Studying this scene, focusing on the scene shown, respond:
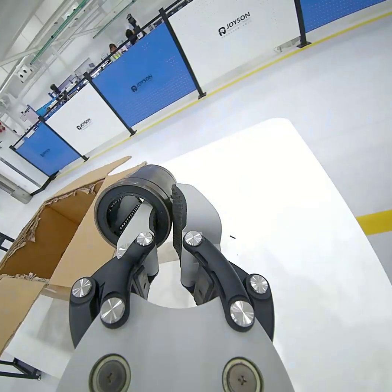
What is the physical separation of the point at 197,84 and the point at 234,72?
1.926 feet

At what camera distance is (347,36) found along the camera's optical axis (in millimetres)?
1850

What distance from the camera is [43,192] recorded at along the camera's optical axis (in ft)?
12.099

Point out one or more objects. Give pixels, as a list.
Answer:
- black cylinder [134,207]

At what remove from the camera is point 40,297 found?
46.6 centimetres

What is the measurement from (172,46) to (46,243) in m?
2.761

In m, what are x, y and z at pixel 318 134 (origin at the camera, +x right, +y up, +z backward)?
(0.843, 0.421, -1.271)

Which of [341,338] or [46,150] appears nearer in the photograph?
[341,338]

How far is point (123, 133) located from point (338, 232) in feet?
12.237

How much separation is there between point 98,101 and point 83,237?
11.006ft

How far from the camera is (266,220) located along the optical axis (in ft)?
1.100

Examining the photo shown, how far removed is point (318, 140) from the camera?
1.243m

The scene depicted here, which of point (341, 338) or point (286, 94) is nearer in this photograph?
point (341, 338)

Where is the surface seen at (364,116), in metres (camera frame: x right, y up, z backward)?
(1.113, 0.524, -1.169)

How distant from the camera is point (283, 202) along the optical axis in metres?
0.342

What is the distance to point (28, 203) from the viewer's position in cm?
370.9

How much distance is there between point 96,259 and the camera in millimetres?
249

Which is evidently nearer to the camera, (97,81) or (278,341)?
(278,341)
